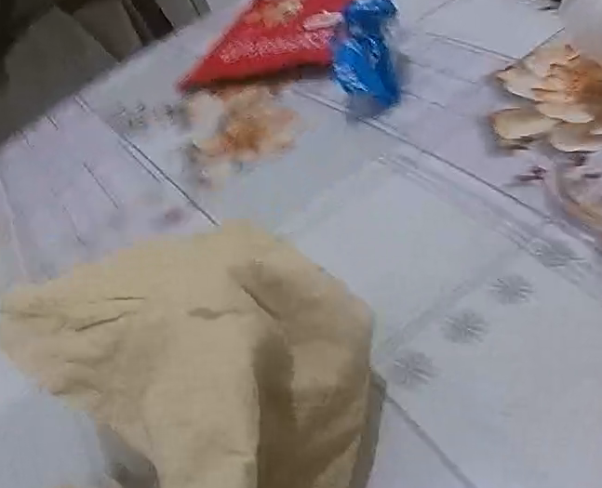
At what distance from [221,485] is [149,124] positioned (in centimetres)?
35.4

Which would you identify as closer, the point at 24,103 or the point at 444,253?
the point at 444,253

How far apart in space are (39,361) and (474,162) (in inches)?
8.12

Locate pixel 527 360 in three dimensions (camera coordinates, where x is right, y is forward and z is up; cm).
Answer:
(7.7, 17.9, -3.5)

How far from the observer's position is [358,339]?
0.158m

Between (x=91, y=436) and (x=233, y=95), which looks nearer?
(x=91, y=436)

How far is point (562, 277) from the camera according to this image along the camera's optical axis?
198 mm

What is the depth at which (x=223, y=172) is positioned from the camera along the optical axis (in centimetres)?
32.3

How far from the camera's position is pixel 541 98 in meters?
0.283

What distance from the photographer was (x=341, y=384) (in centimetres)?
15.0

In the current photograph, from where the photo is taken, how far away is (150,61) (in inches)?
20.47

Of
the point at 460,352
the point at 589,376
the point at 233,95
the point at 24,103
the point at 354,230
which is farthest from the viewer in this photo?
the point at 24,103

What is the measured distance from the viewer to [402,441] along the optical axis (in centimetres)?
17.2

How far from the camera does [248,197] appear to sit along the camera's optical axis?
296 mm

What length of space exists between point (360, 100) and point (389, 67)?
29 mm

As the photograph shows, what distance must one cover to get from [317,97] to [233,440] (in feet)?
0.916

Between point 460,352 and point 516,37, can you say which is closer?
point 460,352

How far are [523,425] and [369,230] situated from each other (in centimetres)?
11.2

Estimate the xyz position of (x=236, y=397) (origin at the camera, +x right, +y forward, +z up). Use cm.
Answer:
(-1.3, 11.6, -3.2)

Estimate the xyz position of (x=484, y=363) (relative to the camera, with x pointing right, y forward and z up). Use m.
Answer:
(0.062, 0.183, -0.038)

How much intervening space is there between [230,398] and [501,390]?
100 mm

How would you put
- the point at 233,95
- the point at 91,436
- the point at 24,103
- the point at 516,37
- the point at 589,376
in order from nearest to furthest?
the point at 589,376 < the point at 91,436 < the point at 516,37 < the point at 233,95 < the point at 24,103

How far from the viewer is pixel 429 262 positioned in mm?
224
